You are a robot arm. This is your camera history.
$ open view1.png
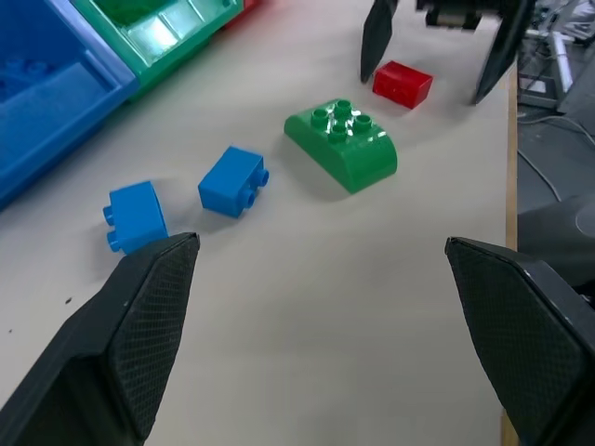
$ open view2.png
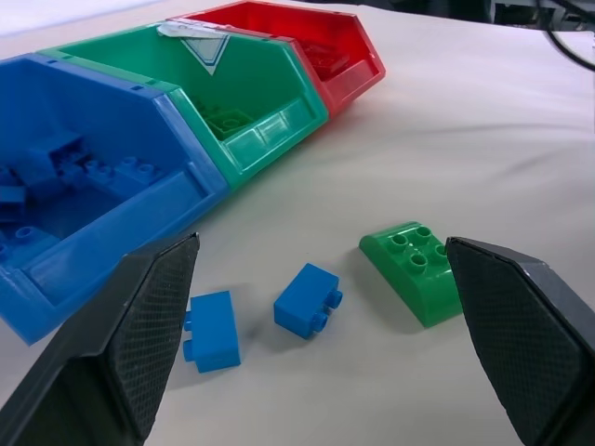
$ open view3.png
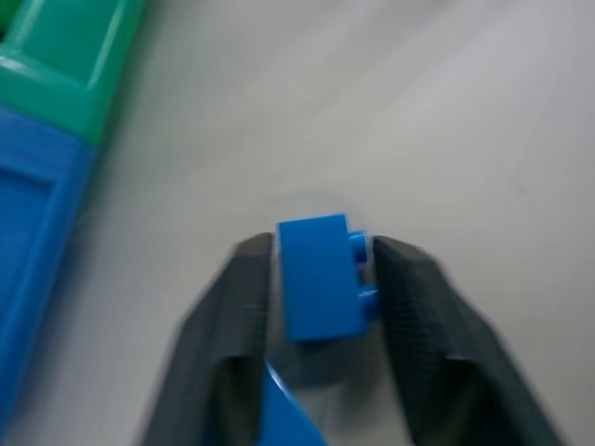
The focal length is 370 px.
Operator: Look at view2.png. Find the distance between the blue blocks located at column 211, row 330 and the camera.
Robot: 16cm.
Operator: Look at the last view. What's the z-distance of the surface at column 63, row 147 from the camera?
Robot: 10cm.
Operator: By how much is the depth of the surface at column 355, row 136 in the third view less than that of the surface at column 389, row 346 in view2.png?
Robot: 5cm.
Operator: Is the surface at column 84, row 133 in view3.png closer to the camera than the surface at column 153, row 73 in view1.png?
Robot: Yep.
